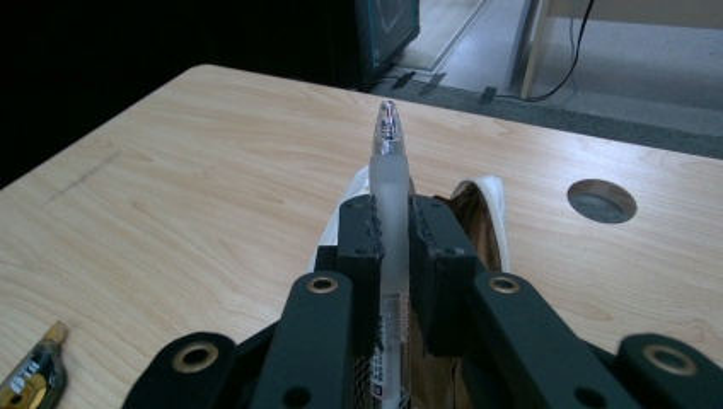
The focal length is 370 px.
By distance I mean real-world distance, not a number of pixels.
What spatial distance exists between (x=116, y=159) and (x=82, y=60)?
0.647m

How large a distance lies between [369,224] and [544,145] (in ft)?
1.037

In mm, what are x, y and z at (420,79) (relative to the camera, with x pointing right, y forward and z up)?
(274, 1667, 570)

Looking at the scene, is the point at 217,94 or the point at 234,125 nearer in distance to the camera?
the point at 234,125

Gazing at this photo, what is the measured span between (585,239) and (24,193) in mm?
535

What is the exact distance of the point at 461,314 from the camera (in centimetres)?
7.9

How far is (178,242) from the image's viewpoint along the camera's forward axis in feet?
1.037

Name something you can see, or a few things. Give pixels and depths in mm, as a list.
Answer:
- pen (389,183): 110 mm

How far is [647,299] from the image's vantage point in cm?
23.7

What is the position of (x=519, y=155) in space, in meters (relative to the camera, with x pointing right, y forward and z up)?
(0.148, 0.342, 0.046)

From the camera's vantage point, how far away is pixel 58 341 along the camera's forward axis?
25.6 centimetres

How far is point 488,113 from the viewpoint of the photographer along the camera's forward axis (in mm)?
1436

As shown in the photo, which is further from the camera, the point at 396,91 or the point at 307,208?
the point at 396,91

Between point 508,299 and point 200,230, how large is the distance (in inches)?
11.95

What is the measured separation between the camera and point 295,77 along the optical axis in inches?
55.04

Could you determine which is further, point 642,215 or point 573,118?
point 573,118

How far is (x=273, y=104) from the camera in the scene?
1.482 ft

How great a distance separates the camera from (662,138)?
1.231 m
